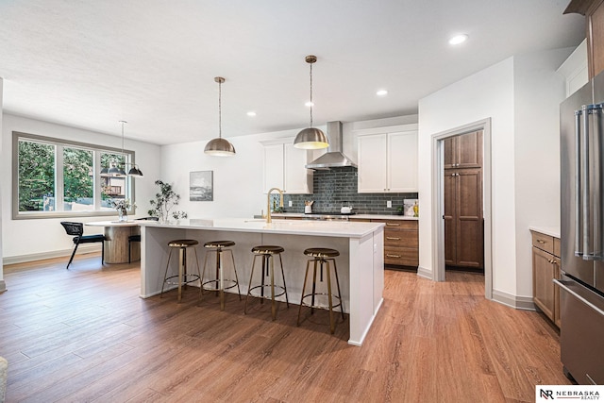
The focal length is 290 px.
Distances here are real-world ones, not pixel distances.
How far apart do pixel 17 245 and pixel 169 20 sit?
5596 millimetres

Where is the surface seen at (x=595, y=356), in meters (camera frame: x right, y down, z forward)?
(1.60, 0.84, 1.57)

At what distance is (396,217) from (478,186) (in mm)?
1322

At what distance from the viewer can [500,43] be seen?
2.87 metres

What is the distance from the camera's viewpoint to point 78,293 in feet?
12.3

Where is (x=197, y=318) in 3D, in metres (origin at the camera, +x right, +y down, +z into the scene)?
(-1.05, 1.18, 2.92)

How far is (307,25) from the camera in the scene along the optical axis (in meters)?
2.55

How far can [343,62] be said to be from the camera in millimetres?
3264

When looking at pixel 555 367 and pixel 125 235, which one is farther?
pixel 125 235

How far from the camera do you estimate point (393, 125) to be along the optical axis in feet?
17.8

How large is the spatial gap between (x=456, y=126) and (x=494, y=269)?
1.85m

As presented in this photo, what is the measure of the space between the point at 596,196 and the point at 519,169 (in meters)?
1.75

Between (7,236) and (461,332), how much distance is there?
729 centimetres

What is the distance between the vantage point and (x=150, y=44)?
2.85 meters

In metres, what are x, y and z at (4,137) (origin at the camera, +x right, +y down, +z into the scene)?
(-5.34, -1.15, 5.19)

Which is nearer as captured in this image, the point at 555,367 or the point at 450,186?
the point at 555,367

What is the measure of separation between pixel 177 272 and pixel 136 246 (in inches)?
93.8

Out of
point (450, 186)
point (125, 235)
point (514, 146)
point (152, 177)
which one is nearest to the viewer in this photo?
point (514, 146)

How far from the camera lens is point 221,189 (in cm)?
734

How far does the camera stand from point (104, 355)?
2242 millimetres

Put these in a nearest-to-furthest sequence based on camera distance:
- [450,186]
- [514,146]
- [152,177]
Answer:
1. [514,146]
2. [450,186]
3. [152,177]

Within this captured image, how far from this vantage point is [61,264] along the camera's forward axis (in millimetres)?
5363

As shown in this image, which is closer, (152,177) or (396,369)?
(396,369)
